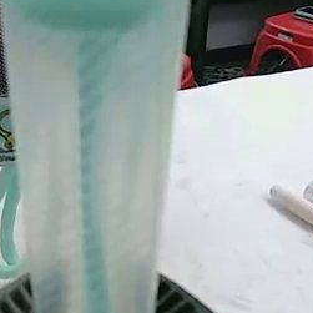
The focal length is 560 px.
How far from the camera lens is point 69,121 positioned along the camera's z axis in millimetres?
127

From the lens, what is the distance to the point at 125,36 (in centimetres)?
12.0

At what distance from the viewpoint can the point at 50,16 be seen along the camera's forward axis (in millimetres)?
117

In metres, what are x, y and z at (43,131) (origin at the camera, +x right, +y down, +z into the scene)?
(-0.026, -0.006, 0.129)

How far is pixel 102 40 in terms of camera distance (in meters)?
0.119

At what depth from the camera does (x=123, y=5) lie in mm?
117

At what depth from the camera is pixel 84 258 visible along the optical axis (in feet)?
0.458

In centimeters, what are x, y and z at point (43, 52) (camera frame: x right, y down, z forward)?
(-2.5, -2.2, 12.1)

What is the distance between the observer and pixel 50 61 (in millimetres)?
121

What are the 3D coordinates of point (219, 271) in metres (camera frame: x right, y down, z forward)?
(0.035, 0.064, 0.317)

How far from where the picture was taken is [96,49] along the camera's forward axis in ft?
0.394

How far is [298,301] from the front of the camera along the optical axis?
297 mm
